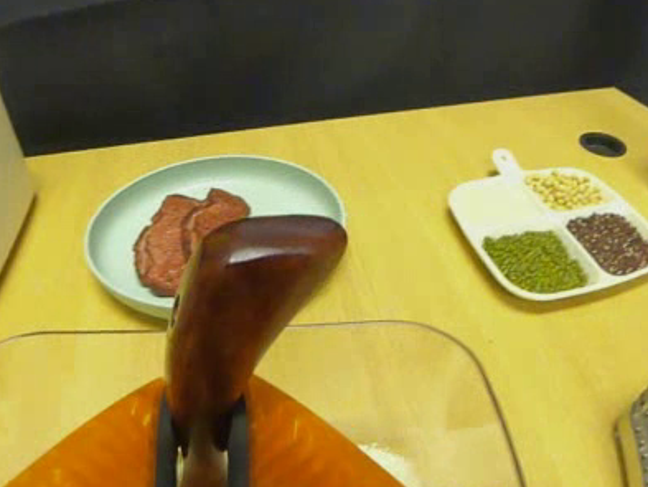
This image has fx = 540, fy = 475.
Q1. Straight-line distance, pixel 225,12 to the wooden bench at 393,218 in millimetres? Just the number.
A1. 366

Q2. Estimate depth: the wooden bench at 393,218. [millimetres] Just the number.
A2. 444

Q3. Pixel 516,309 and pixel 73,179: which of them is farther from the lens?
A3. pixel 73,179

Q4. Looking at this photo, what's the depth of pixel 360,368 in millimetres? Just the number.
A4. 316

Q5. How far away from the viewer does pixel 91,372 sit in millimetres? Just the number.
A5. 309

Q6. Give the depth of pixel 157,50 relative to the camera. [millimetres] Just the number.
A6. 592

